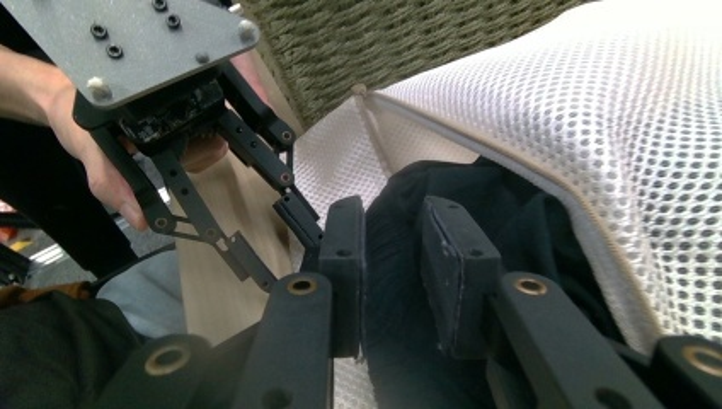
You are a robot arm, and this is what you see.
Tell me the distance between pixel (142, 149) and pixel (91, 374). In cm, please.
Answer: around 17.2 cm
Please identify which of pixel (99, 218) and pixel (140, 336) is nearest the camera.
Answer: pixel (140, 336)
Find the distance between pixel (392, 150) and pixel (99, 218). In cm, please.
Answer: around 43.4 cm
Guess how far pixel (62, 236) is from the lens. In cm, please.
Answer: around 45.6 cm
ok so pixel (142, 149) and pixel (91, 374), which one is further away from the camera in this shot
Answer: pixel (91, 374)
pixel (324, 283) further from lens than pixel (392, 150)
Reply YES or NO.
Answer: NO
